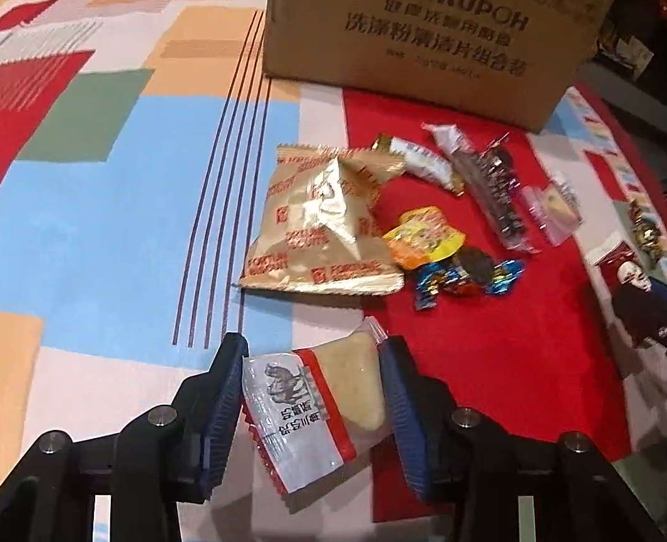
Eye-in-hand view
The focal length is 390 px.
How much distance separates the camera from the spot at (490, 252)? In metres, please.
0.200
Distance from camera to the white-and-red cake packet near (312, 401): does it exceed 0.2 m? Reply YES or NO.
NO
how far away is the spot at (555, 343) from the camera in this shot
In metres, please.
0.178
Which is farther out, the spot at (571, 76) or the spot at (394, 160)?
spot at (571, 76)
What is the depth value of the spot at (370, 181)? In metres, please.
0.165
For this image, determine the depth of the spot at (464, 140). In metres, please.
0.219
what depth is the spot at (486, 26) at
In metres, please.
0.200
